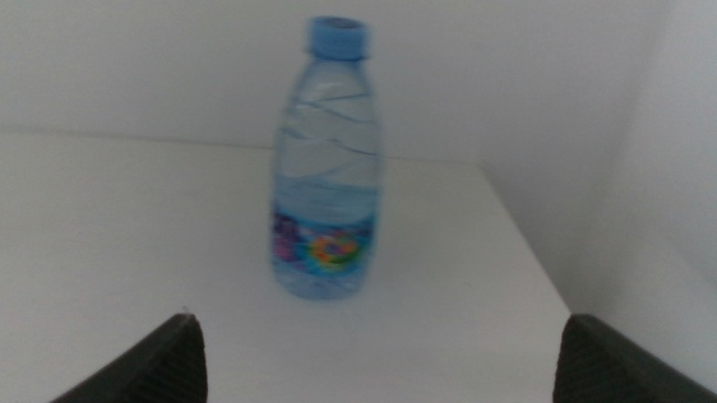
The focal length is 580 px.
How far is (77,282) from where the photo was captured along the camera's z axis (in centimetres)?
34.5

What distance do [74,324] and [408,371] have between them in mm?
187

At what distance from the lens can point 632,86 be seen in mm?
556

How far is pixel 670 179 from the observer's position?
20.41 inches

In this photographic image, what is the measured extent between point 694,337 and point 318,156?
362 millimetres

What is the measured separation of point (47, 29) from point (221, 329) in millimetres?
307

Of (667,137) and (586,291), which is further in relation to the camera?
(586,291)

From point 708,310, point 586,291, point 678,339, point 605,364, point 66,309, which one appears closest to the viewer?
point 605,364

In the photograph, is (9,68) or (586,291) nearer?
(9,68)

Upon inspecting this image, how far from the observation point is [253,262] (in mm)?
390

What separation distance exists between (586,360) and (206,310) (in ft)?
0.90

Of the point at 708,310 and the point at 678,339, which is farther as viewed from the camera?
the point at 678,339

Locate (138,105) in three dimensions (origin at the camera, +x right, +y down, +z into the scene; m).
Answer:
(-0.196, -0.086, 0.513)

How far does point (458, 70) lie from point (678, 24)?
0.20 m

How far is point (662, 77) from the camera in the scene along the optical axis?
0.54m

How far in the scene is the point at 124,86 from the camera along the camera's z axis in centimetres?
50.2

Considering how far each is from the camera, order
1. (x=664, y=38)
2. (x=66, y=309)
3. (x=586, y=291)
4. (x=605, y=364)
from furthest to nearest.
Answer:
(x=586, y=291) → (x=664, y=38) → (x=66, y=309) → (x=605, y=364)

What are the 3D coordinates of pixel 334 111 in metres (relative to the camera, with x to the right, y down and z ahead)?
(-0.012, -0.047, 0.304)

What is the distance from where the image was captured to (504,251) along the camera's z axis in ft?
1.49

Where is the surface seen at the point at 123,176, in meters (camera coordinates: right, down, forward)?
(-0.187, -0.020, 0.457)

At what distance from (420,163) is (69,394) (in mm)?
493

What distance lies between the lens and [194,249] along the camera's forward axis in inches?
15.40

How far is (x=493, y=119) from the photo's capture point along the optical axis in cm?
55.7
